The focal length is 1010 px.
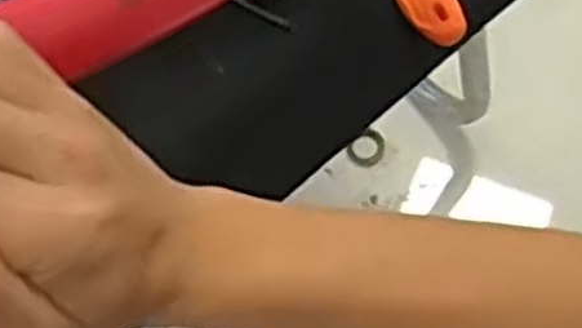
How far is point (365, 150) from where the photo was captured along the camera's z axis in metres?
1.082

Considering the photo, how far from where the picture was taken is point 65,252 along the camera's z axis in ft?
0.963

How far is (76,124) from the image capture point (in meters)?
0.312

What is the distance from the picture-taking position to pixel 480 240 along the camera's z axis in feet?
1.133

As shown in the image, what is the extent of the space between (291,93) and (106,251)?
36.8cm

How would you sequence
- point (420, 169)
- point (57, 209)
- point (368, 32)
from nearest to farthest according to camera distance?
point (57, 209)
point (368, 32)
point (420, 169)

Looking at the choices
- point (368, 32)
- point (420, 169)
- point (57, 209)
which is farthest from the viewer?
point (420, 169)

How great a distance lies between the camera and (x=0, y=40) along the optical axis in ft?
0.993

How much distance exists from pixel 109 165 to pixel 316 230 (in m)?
0.079

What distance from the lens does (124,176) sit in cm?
32.3

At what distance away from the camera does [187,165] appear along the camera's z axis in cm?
64.1

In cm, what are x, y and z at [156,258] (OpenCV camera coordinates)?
(-4.3, 3.1, 33.6)

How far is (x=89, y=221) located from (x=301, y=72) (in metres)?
0.376

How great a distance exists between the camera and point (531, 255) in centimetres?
33.9

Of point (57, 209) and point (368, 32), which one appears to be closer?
point (57, 209)

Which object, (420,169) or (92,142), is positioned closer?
(92,142)

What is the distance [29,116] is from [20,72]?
0.014 metres

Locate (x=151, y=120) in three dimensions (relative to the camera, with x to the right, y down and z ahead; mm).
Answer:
(-86, -27, 639)

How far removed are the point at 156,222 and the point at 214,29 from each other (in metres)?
0.332

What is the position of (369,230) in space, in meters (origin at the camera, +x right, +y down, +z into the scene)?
(0.028, 0.023, 0.354)

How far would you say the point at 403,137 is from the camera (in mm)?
1075

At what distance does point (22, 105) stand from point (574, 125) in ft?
3.129
